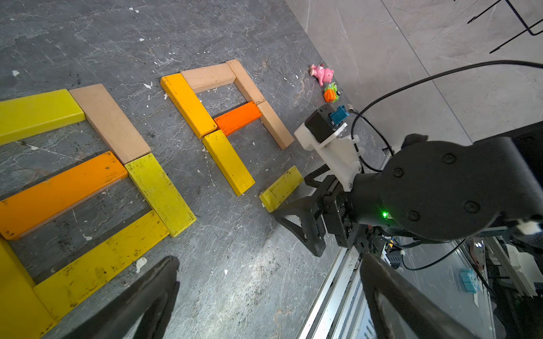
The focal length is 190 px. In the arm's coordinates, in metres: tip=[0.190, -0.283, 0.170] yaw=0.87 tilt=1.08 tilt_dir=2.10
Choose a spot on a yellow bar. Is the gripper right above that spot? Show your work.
Yellow bar: pixel (65, 290)
Where the gripper would land: (196, 273)
Offset right in the image ≈ -0.100 m
Offset up in the image ≈ -0.011 m
Image right, in the arm's axes = (cos(yaw), sin(yaw)) = (cos(0.87), sin(0.87)) = (0.645, 0.764)
Image up, in the arm's axes = (-sin(yaw), cos(yaw)) = (-0.764, 0.645)
Move = offset right × image right + offset up × image up = -0.100 × (0.645, 0.764) + (-0.011) × (-0.764, 0.645) = (-0.056, -0.083) m
New position = tip + move = (0.190, -0.283) + (-0.056, -0.083) = (0.134, -0.366) m
Distance to move = √((-0.056)² + (-0.083)²) = 0.100 m
Lined up (within 0.02 m)? 0.100 ≥ 0.02, so no
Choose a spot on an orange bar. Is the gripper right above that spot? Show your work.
Orange bar: pixel (240, 117)
Where the gripper would land: (196, 273)
Offset right in the image ≈ 0.025 m
Offset up in the image ≈ 0.209 m
Image right, in the arm's axes = (cos(yaw), sin(yaw)) = (cos(0.87), sin(0.87)) = (0.645, 0.764)
Image up, in the arm's axes = (-sin(yaw), cos(yaw)) = (-0.764, 0.645)
Move = offset right × image right + offset up × image up = 0.025 × (0.645, 0.764) + 0.209 × (-0.764, 0.645) = (-0.144, 0.154) m
New position = tip + move = (0.190, -0.283) + (-0.144, 0.154) = (0.046, -0.129) m
Distance to move = √((-0.144)² + 0.154²) = 0.211 m
Lined up (within 0.02 m)? 0.211 ≥ 0.02, so no
